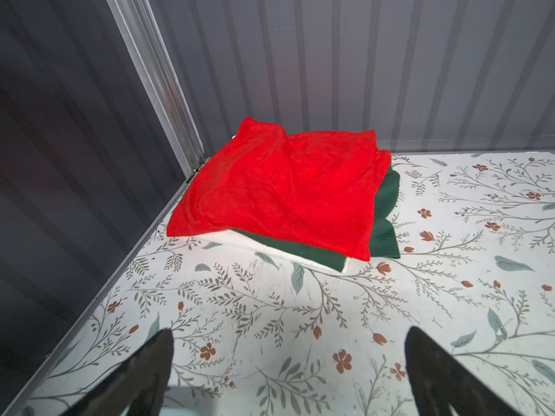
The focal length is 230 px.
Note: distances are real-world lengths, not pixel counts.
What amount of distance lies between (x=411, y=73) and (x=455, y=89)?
0.078 metres

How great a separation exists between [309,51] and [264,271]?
1.107ft

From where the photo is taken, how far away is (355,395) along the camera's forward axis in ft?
0.609

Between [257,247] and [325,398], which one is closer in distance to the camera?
[325,398]

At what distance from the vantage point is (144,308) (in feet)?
0.904

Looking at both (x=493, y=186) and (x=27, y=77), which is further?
(x=493, y=186)

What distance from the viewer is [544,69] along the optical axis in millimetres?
328

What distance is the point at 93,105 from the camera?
0.353m

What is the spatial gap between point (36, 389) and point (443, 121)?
63.1 centimetres

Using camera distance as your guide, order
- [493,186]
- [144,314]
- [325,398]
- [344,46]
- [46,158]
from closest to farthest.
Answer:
1. [325,398]
2. [144,314]
3. [46,158]
4. [493,186]
5. [344,46]

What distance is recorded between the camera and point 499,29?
315mm

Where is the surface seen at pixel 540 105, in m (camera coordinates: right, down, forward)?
(0.423, -0.154, 0.355)

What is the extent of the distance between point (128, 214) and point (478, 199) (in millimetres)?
543

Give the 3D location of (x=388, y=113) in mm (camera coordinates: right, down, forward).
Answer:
(204, -161, 417)

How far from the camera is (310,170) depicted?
0.316 meters

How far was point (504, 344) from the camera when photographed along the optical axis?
190mm

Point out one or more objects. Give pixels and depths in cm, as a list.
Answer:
- dark green cloth t-shirt (383,216): 28.3 cm
- soft red cloth t-shirt (279,190): 30.6 cm

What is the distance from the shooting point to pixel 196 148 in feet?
1.785
